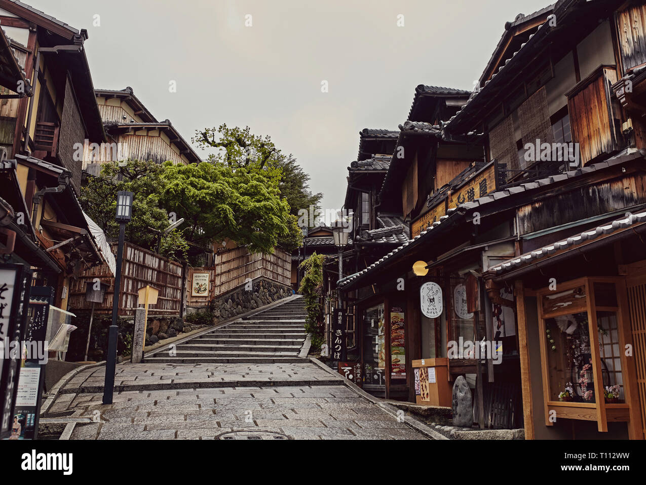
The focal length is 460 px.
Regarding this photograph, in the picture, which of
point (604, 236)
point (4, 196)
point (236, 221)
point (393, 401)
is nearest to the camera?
point (604, 236)

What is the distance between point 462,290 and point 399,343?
4.44m

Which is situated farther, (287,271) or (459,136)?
(287,271)

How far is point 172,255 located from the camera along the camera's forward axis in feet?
84.0

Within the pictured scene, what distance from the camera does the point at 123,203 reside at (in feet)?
36.9

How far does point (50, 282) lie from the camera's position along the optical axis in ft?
50.2

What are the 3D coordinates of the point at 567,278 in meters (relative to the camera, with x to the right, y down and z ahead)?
(3.80, 0.56, 7.11)

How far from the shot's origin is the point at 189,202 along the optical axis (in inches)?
1036

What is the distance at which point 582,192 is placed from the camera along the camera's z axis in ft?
26.2

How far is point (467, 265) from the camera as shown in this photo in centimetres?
991

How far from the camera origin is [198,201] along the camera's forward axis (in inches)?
1053

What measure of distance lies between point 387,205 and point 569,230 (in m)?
14.7

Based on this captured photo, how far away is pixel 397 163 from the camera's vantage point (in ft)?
57.9

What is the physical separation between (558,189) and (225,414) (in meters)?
7.75

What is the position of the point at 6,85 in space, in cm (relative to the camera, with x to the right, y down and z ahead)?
(-643, -319, 933)

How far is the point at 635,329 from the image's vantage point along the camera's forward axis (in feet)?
20.5

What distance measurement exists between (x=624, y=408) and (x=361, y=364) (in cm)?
1095

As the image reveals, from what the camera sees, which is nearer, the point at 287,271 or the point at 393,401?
the point at 393,401

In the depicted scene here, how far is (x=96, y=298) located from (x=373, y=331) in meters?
11.0

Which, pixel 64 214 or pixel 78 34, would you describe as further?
pixel 64 214

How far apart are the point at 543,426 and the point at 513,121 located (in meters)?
7.71

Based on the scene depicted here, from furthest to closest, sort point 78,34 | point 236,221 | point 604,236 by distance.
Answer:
1. point 236,221
2. point 78,34
3. point 604,236

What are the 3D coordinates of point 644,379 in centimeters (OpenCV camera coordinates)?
(427, 182, 606)
